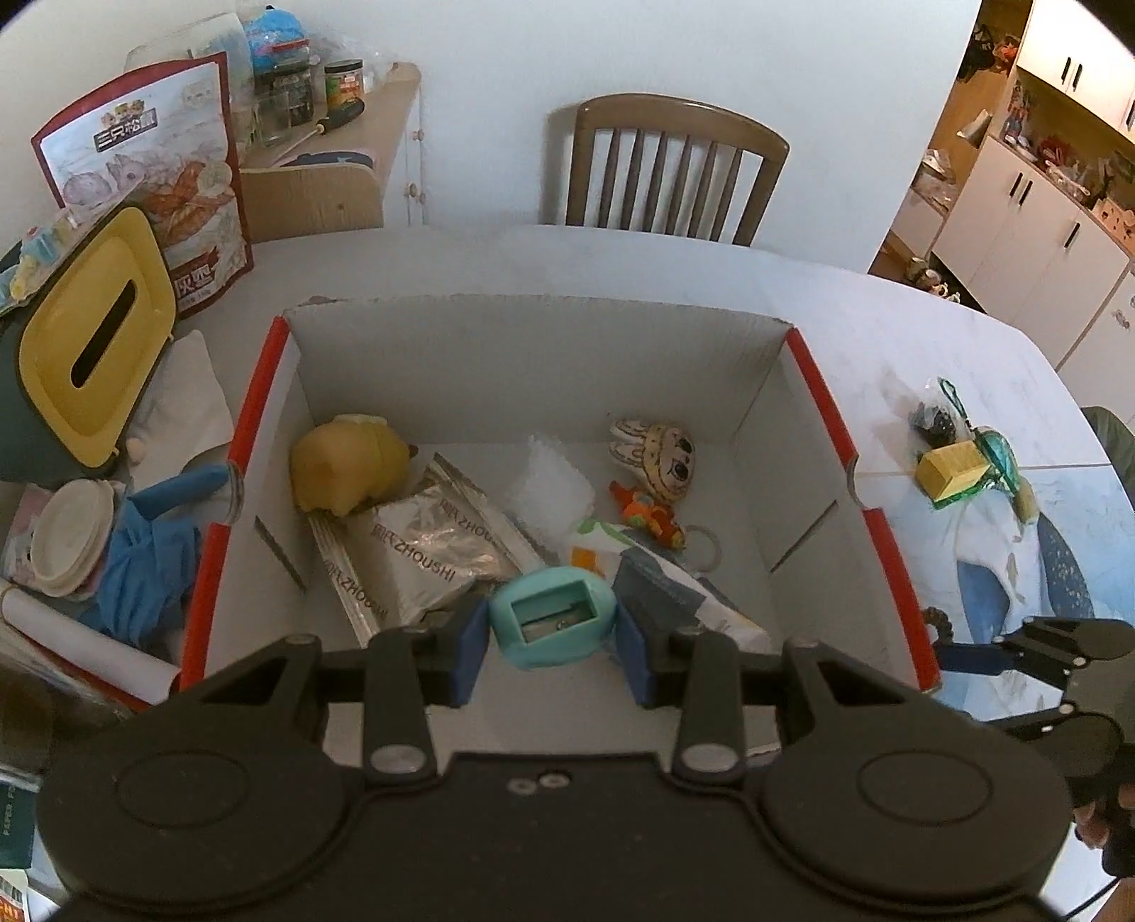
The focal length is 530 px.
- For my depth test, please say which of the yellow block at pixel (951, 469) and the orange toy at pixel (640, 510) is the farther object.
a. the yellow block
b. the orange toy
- a
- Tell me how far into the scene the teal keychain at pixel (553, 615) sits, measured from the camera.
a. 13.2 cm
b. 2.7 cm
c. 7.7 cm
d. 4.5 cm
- a
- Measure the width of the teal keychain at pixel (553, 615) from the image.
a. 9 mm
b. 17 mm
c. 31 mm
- c
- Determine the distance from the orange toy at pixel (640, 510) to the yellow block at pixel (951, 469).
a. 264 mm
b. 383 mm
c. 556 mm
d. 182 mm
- a
